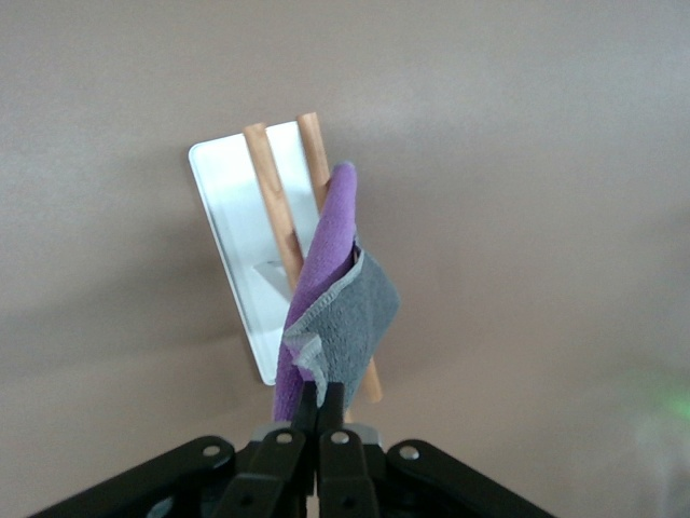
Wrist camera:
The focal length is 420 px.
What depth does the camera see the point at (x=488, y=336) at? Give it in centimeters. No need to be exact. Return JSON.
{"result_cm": 54}

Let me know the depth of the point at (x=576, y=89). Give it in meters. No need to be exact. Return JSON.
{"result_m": 0.51}

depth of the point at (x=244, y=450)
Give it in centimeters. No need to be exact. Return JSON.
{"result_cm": 12}

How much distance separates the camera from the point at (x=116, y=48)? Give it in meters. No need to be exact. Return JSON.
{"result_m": 0.32}

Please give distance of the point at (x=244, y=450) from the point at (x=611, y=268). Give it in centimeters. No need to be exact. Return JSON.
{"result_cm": 64}

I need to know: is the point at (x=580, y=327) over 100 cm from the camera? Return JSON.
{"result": false}

